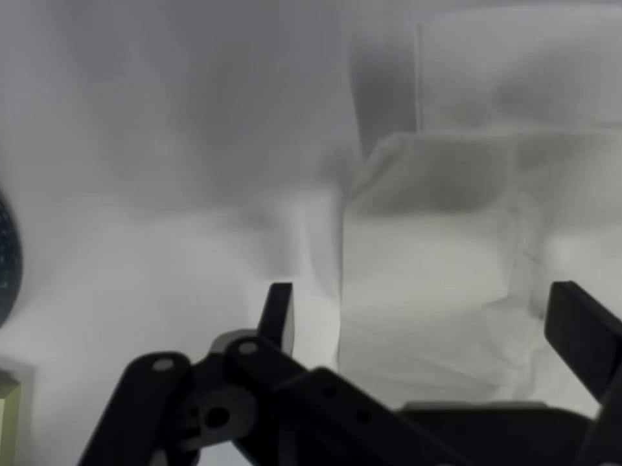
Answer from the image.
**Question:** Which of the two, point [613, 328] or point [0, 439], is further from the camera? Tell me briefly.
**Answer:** Point [0, 439] is further.

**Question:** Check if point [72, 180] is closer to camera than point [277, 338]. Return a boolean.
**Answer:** False

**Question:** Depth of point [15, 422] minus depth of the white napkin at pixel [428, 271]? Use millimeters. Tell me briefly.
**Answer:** by 35 mm

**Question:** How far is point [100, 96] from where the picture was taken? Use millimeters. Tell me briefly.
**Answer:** 164 mm from the camera.

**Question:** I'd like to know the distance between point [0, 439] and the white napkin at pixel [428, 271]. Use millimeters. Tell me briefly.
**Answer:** 182 mm or so.

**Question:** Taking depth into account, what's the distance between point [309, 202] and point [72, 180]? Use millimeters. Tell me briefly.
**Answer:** Looks like 84 mm.

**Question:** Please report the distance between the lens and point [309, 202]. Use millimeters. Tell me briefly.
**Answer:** The depth is 172 mm.

